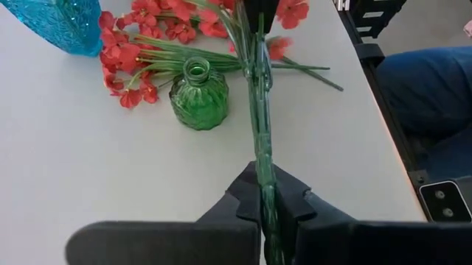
- To drag the blue vase at pixel (61, 19) toward the middle of the image, which side of it do you hold, right or left?
- right
- To narrow the gap between the small green vase at pixel (199, 90) and the blue vase at pixel (61, 19) by nudging only the blue vase at pixel (61, 19), which side of the blue vase at pixel (61, 19) do you touch, left or right, in the camera's view?
- left
